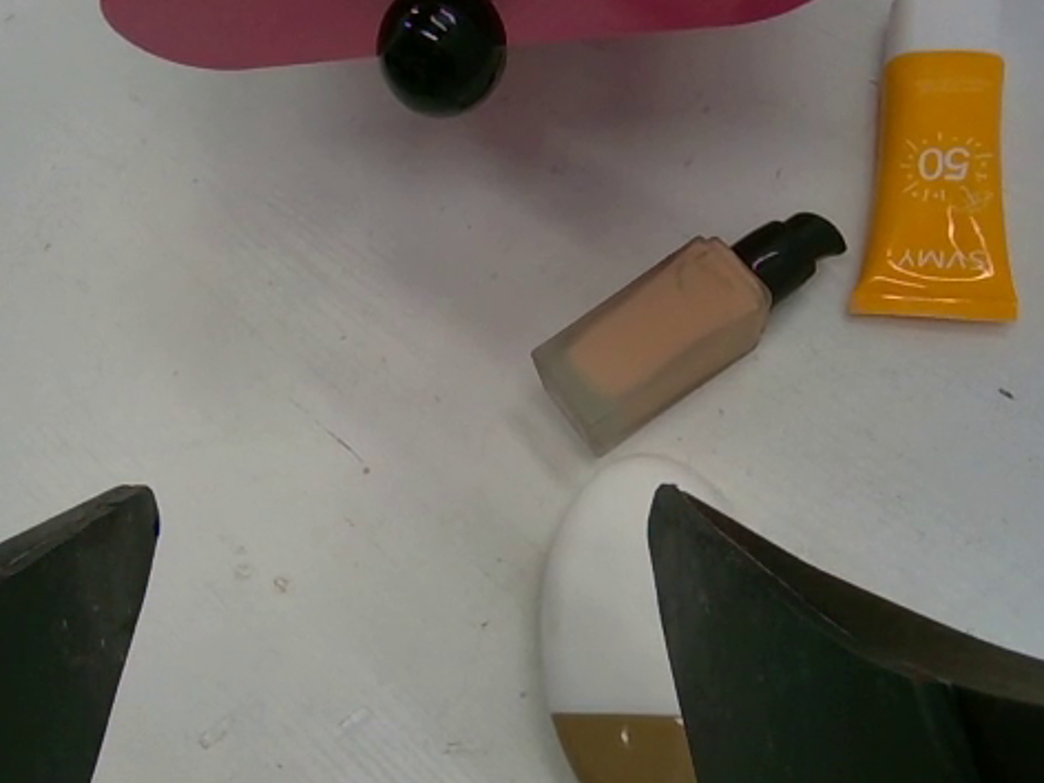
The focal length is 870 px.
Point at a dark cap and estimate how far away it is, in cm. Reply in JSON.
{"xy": [788, 255], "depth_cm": 26.3}
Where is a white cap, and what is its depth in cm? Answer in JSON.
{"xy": [945, 23], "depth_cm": 28.2}
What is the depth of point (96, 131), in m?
0.388
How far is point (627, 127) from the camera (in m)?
0.320
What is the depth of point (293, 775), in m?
0.272
